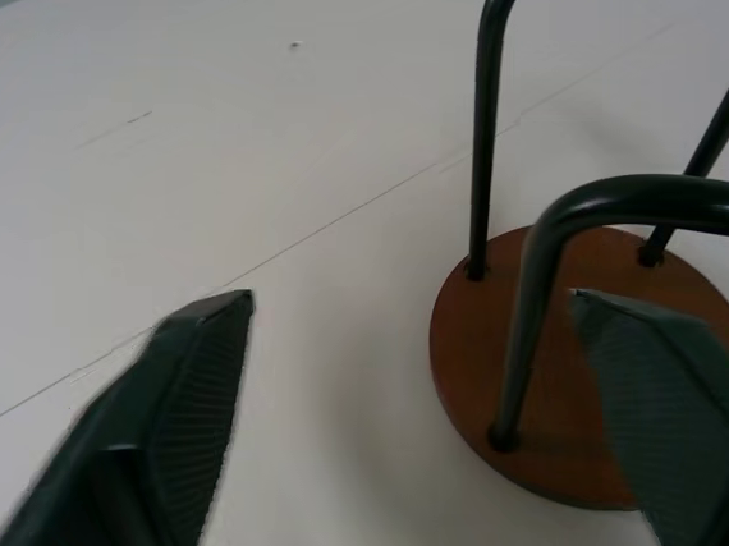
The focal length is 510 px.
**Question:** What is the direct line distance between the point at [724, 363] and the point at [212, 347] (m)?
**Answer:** 0.072 m

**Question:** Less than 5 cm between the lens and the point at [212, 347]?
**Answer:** no

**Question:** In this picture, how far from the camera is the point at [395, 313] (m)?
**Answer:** 0.203 m

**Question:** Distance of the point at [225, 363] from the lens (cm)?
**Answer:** 8.3 cm

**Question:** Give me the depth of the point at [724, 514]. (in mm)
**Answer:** 62 mm

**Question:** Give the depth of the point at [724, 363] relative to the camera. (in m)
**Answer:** 0.067 m

